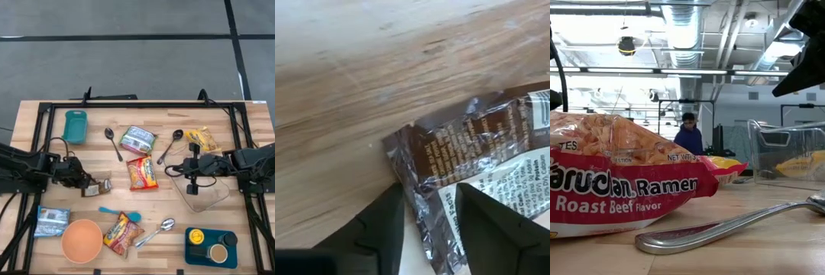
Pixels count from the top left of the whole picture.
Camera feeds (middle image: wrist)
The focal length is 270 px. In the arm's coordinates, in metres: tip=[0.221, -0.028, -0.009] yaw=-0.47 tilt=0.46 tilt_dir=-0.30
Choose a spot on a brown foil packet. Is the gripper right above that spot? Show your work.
Brown foil packet: pixel (530, 156)
Spot straight below the gripper: (433, 195)
Gap right in the picture: about 0.041 m
Gap up in the picture: about 0.015 m
Picture right, in the arm's axes = (cos(yaw), sin(yaw)) = (cos(-0.47), sin(-0.47)) = (0.892, -0.453)
Picture up, in the arm's axes = (-sin(yaw), cos(yaw)) = (0.453, 0.892)
Move = gap right * picture right + gap up * picture up = 0.041 * (0.892, -0.453) + 0.015 * (0.453, 0.892) = (0.043, -0.005) m
Goal = tip + move = (0.221, -0.028) + (0.043, -0.005) = (0.264, -0.033) m
Distance to move = sqrt(0.043^2 + (-0.005)^2) = 0.043 m
Lined up (within 0.02 m)? 0.043 >= 0.02, so no
